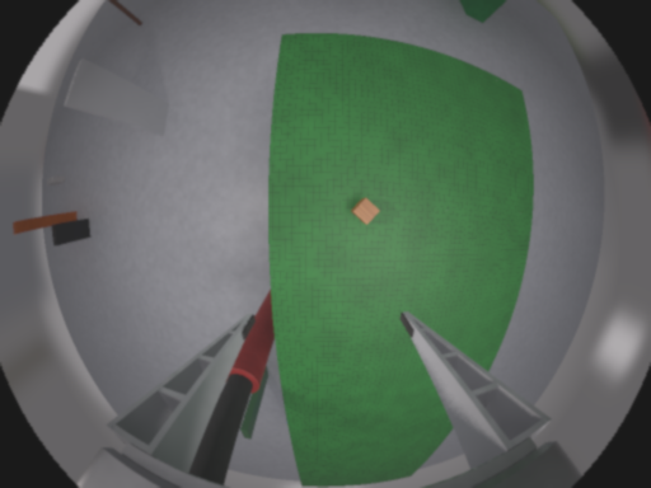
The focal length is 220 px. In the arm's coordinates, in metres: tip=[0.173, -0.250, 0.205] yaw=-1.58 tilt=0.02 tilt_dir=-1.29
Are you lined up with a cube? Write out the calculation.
Cube: pixel (365, 210)
Spot straight below the gripper: (324, 247)
Error right in the image ≈ 0.063 m
Error up in the image ≈ 0.062 m
Image right, in the arm's axes = (cos(yaw), sin(yaw)) = (cos(-1.58), sin(-1.58)) = (-0.009, -1.000)
Image up, in the arm's axes = (-sin(yaw), cos(yaw)) = (1.000, -0.009)
Move = error right · image right + error up · image up = 0.063 · (-0.009, -1.000) + 0.062 · (1.000, -0.009) = (0.061, -0.064) m
New position = tip + move = (0.173, -0.250) + (0.061, -0.064) = (0.234, -0.314) m
Distance to move = √(0.061² + (-0.064)²) = 0.088 m
Lined up (within 0.02 m)? 0.088 ≥ 0.02, so no
